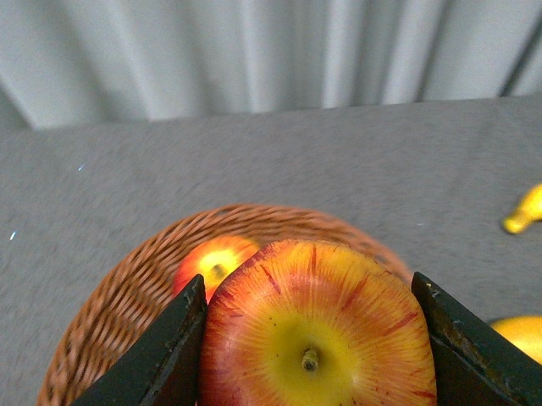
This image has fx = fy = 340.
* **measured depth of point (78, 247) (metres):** 0.340
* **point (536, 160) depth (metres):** 0.391
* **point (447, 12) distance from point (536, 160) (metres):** 0.206
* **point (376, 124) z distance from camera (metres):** 0.451
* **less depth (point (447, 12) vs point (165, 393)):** point (165, 393)
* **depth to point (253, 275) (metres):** 0.085
